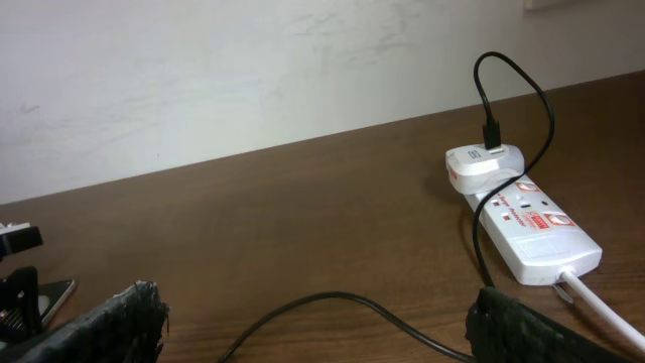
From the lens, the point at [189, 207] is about 0.508 m away.
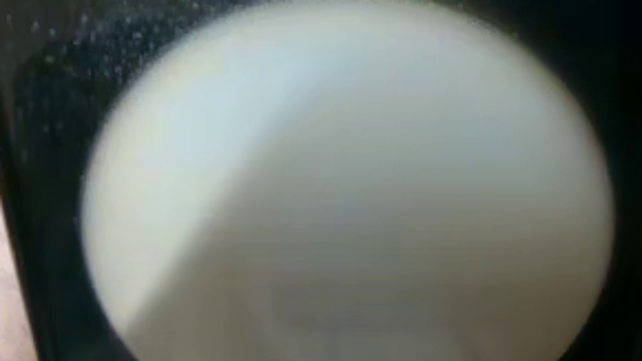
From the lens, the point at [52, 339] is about 0.085 m away.
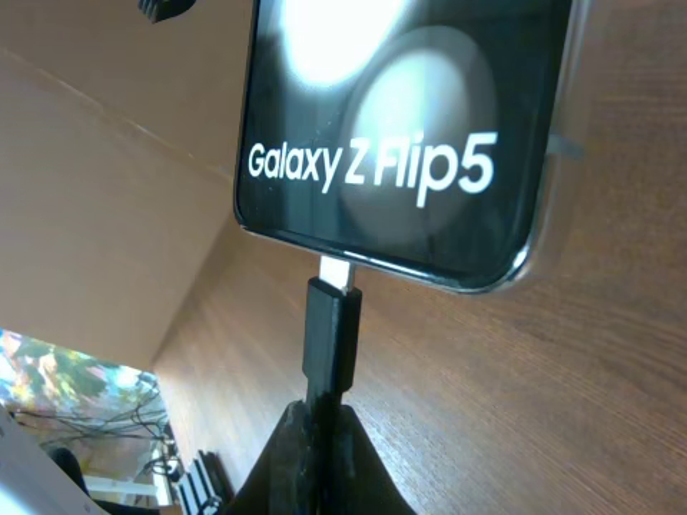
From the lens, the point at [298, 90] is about 0.080 m away.
